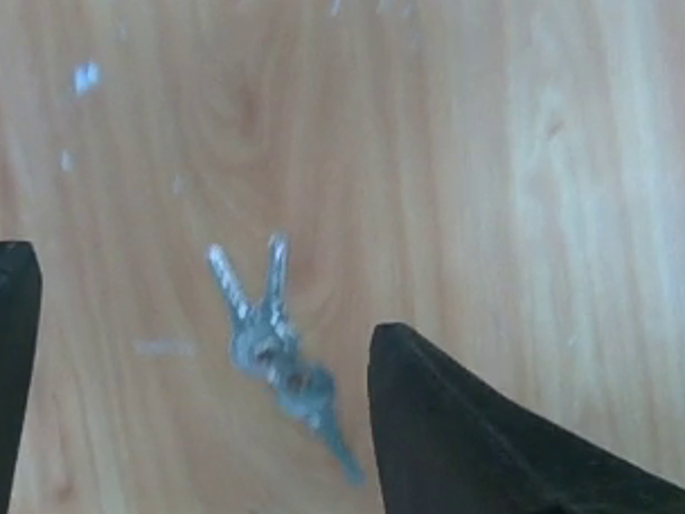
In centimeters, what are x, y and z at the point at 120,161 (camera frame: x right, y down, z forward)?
(-7.4, -3.2, 31.6)

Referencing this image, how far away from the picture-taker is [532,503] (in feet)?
0.28

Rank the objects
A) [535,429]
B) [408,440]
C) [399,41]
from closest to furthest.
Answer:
[535,429] < [408,440] < [399,41]

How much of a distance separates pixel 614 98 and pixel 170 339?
0.16m

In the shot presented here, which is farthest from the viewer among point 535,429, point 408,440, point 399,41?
point 399,41

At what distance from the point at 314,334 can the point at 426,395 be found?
19.6 cm

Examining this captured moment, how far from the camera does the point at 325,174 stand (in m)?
0.31

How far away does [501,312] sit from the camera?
1.004 ft

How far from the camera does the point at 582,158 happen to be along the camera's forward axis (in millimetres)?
297

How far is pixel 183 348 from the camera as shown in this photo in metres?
0.32

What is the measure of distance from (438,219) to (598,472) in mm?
213

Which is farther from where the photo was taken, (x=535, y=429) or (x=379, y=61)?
(x=379, y=61)

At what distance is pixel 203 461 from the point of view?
326 mm

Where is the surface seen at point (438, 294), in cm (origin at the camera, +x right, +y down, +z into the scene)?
(2.8, 1.1, 30.8)

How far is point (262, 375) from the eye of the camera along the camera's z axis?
1.045ft

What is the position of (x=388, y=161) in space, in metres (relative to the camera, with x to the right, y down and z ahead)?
(0.013, -0.030, 0.305)

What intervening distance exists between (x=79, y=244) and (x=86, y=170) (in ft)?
0.08

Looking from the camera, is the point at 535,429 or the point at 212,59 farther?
the point at 212,59

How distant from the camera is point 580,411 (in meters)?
0.31

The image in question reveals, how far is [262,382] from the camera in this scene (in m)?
0.32

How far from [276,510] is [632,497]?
0.25 metres

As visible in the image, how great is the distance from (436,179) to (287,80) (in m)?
0.06

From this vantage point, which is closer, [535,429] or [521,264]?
[535,429]
